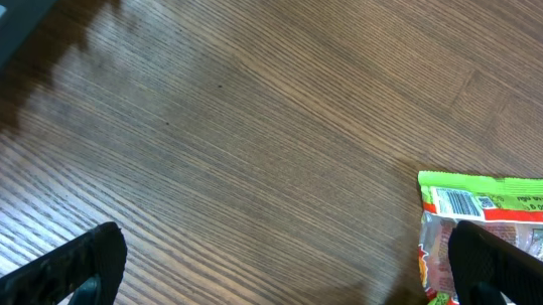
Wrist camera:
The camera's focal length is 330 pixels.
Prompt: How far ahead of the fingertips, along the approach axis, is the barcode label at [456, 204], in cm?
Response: 12.9

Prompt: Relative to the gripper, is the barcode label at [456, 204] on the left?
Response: no

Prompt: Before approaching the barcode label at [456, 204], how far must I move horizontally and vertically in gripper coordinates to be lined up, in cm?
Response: right by 13.1, then down by 9.4

